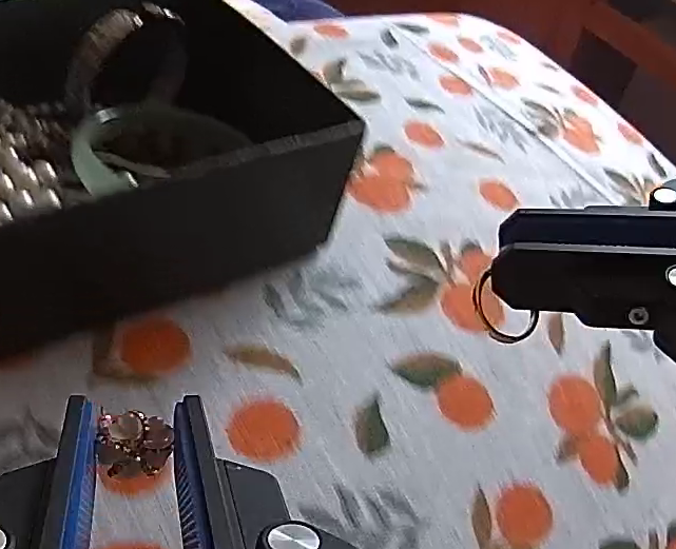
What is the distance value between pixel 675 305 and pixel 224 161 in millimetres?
121

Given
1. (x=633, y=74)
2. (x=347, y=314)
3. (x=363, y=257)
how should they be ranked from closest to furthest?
(x=347, y=314)
(x=363, y=257)
(x=633, y=74)

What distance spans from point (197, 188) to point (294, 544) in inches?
4.45

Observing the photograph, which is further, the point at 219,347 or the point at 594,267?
the point at 219,347

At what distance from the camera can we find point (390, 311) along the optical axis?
0.755 ft

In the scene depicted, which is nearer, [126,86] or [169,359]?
[169,359]

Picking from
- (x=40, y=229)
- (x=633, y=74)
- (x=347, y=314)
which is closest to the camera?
(x=40, y=229)

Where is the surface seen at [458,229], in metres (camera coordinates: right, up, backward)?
(0.052, 0.018, -0.272)

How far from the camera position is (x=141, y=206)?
0.162 metres

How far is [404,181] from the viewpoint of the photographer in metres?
0.284

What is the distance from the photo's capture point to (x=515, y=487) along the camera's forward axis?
0.644ft

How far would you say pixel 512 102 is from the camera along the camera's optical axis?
368mm

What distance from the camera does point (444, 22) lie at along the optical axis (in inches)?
16.72

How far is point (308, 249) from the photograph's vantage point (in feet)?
0.761

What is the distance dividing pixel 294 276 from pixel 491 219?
104 mm

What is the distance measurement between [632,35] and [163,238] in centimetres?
126.2

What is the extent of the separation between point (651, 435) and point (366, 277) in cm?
13.0

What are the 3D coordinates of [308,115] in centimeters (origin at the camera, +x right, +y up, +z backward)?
(-0.9, 5.4, -21.9)

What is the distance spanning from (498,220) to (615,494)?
129mm

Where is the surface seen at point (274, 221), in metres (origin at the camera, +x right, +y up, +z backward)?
(-0.020, 0.017, -0.205)

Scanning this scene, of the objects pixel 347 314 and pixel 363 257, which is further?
pixel 363 257

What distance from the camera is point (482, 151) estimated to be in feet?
1.052

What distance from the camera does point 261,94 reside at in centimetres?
23.5
